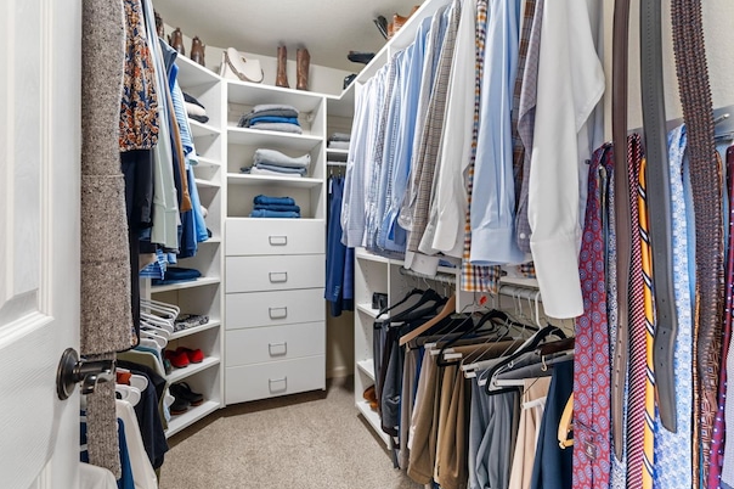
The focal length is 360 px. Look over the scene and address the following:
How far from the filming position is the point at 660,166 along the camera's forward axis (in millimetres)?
588

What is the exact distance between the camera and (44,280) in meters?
0.43

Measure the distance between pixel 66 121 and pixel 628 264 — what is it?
896mm

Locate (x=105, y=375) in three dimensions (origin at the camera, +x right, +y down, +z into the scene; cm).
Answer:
(-36, 18, 49)

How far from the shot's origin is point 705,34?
2.06 ft

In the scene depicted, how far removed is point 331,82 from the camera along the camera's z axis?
2.77m

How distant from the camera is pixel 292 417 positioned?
212 centimetres

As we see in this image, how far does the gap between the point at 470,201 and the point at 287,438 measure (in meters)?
1.69

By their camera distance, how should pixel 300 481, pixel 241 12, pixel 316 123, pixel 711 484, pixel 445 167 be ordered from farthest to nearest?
pixel 316 123
pixel 241 12
pixel 300 481
pixel 445 167
pixel 711 484

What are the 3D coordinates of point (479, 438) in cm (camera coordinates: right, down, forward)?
(32, 55, 103)

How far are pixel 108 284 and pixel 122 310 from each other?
5 cm

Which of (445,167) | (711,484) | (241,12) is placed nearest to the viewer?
(711,484)

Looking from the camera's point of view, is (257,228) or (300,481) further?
(257,228)

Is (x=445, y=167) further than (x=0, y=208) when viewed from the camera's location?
Yes

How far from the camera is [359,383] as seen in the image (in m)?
2.12

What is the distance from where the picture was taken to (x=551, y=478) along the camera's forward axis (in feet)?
2.60

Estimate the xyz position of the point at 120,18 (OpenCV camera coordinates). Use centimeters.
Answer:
(-41, -38, 61)

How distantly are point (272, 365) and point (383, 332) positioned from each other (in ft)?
3.29

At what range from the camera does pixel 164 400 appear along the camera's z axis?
4.52 feet

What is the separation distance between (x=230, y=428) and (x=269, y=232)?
1.13 metres

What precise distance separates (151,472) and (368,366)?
129 cm

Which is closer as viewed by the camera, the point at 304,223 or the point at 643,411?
the point at 643,411

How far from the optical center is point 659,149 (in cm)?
59
